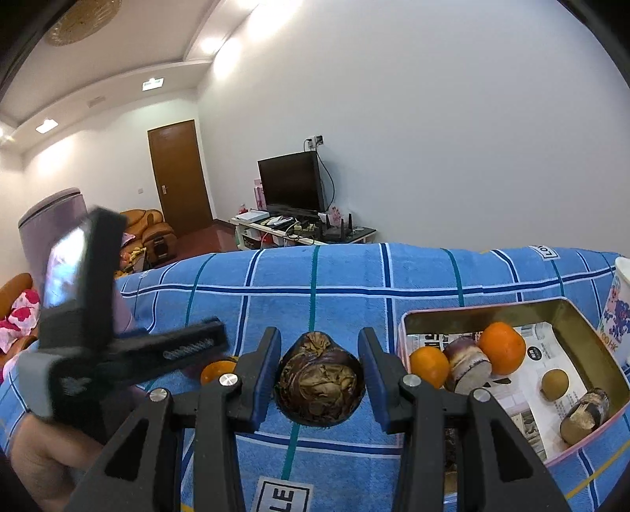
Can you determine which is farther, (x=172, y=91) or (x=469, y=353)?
(x=172, y=91)

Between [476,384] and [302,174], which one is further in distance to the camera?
[302,174]

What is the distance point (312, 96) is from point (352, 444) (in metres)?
1.942

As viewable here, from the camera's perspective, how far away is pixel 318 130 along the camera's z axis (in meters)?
1.564

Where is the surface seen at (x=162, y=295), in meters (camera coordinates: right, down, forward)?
(-0.223, 0.034, 0.294)

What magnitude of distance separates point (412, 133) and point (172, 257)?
10.226ft

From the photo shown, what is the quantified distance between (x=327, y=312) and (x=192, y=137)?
15.176ft

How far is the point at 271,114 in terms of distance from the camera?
1.869 meters

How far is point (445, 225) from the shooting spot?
116.5cm

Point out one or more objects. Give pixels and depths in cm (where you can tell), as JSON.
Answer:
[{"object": "small brown fruit", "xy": [554, 382]}, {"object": "pink tin", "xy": [591, 335]}, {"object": "dark wrinkled brown fruit", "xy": [318, 380], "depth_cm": 9.1}, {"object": "printed white cup", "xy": [618, 311]}]

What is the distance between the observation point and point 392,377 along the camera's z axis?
77mm

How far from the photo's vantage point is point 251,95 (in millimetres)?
1981

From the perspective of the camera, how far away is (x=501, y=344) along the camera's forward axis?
0.482ft

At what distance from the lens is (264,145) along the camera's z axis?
2.151 metres

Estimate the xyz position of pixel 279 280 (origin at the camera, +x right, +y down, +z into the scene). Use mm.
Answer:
(-44, 10, 272)

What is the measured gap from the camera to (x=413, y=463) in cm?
4.1

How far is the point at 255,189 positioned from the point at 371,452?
2.520 meters

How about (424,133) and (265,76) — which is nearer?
(424,133)
